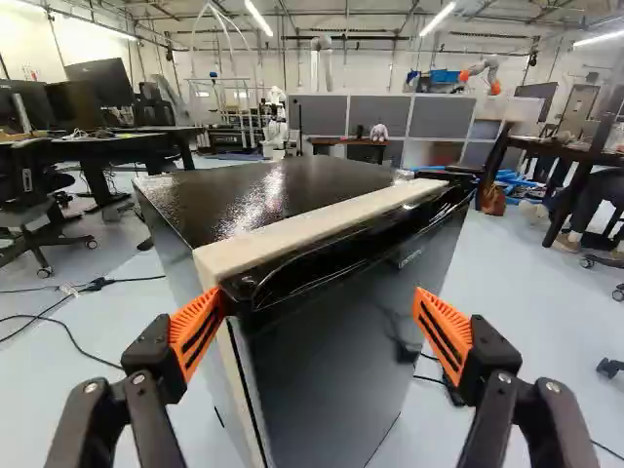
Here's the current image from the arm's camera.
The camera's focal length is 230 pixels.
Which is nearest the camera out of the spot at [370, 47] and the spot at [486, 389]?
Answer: The spot at [486, 389], it seems.
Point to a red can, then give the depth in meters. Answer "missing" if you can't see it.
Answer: missing
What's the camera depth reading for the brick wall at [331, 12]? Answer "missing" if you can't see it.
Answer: missing
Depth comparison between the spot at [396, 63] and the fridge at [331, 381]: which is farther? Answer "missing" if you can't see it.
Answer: I think the spot at [396, 63].
